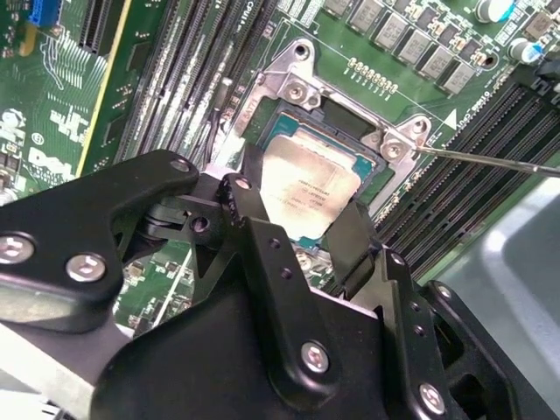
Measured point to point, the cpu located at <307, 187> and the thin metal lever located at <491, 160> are seven centimetres apart.
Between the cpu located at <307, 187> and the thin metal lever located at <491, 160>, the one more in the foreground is the thin metal lever.
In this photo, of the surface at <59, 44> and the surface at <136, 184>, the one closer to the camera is the surface at <136, 184>.
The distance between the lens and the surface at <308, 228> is sixteen centimetres.
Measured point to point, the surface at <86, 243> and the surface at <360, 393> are six centimetres apart.
